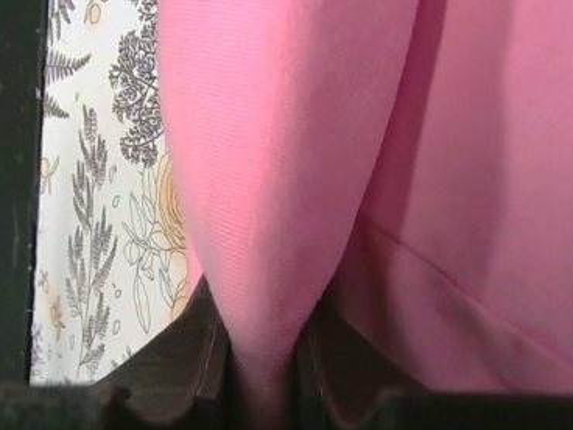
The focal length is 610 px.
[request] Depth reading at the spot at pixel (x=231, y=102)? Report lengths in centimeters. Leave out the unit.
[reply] 9.6
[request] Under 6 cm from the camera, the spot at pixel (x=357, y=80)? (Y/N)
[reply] N
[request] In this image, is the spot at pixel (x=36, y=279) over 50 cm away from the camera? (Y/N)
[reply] N
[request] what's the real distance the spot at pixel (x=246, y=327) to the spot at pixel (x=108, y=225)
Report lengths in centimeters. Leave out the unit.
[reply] 14.7
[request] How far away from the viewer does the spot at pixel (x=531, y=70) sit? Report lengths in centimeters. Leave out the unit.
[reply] 11.0
